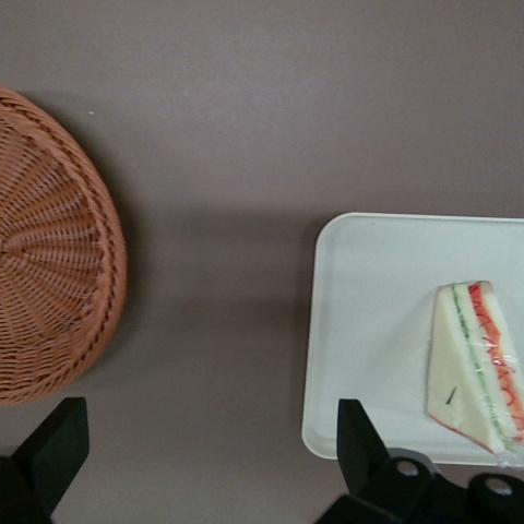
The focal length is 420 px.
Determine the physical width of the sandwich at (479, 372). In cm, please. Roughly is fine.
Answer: About 8 centimeters.
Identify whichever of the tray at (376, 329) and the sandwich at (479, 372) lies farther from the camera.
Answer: The tray.
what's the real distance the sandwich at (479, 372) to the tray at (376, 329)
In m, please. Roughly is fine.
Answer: About 0.10 meters.
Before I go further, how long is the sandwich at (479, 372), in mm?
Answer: About 145 millimeters.
